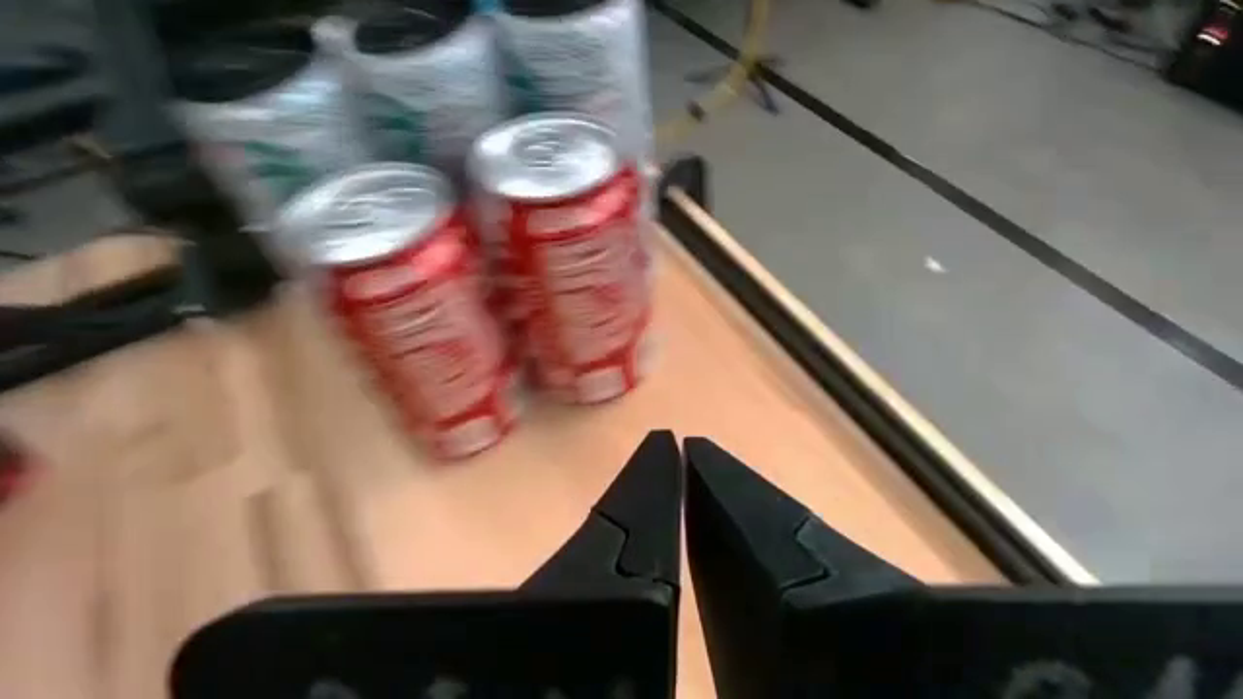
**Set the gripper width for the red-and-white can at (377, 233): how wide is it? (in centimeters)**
5.1

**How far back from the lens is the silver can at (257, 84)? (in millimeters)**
206

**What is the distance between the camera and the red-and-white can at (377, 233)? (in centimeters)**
20.4

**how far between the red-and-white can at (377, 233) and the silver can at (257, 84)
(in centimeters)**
6.5

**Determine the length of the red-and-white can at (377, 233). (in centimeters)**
12.2

